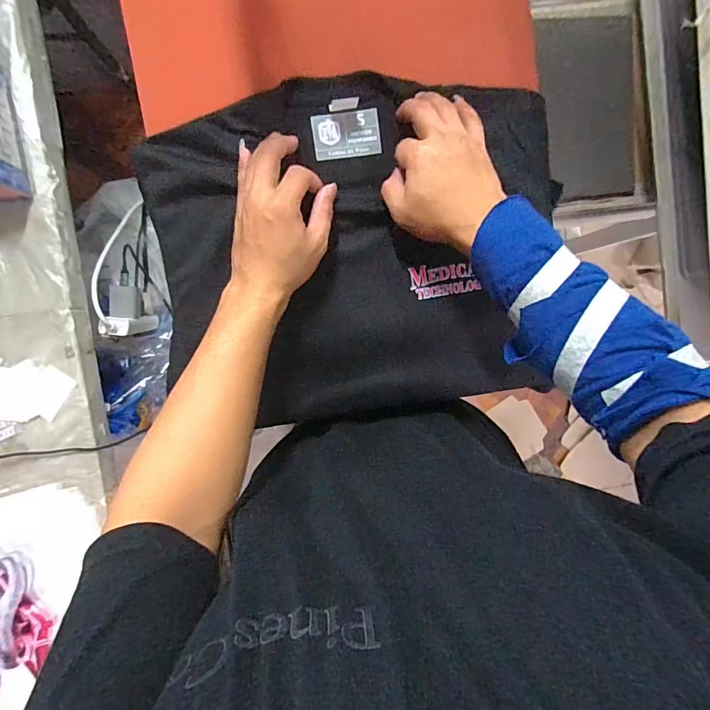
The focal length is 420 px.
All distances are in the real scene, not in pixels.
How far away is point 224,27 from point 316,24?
0.09 meters

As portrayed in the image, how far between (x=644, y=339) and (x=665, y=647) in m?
0.18

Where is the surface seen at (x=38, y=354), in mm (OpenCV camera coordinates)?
(-413, -1, 545)

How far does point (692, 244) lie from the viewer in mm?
456

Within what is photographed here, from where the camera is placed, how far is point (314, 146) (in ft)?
1.36

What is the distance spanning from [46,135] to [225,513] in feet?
1.81

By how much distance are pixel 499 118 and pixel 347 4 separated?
0.19 m

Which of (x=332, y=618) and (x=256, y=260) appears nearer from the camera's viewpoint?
(x=332, y=618)

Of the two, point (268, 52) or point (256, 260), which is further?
point (268, 52)

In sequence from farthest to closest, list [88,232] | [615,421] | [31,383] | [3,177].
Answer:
1. [88,232]
2. [31,383]
3. [3,177]
4. [615,421]

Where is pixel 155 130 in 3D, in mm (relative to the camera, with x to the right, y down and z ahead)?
(-193, -217, 403)

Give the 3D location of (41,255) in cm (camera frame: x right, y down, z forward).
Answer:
(-40.4, -12.9, 53.9)

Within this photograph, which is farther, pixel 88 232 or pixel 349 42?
pixel 88 232

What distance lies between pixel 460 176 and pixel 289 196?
14.6 cm

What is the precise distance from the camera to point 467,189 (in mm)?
349

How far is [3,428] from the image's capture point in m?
0.56

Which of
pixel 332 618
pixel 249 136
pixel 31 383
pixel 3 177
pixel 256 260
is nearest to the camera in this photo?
pixel 332 618

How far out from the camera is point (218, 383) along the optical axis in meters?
0.34

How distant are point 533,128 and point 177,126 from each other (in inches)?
13.93

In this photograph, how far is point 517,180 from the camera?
1.415 feet

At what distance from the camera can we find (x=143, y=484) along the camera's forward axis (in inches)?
11.49

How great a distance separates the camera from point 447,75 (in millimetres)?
422

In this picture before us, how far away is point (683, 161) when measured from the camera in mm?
455
